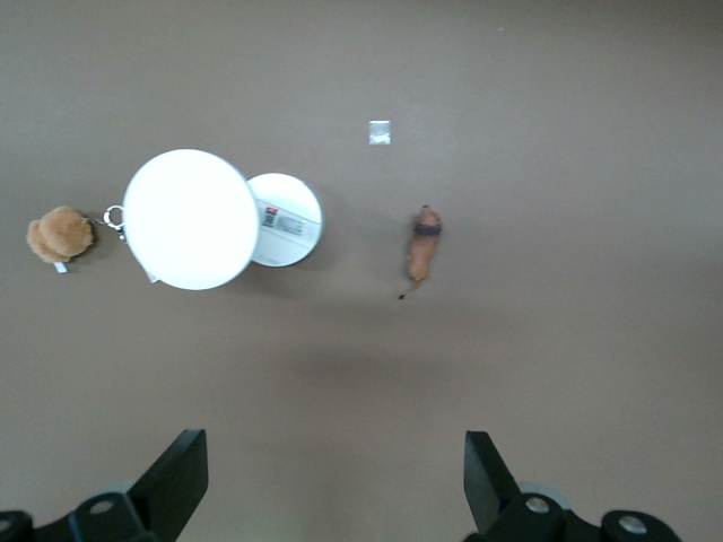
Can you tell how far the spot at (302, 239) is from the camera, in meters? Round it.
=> around 0.55 m
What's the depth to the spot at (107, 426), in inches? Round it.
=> around 25 in
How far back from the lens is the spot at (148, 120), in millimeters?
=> around 567 mm
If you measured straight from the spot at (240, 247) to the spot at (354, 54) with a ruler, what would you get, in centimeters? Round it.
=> around 33 cm
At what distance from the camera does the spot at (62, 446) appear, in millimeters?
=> around 647 mm
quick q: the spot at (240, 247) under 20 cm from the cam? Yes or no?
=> no
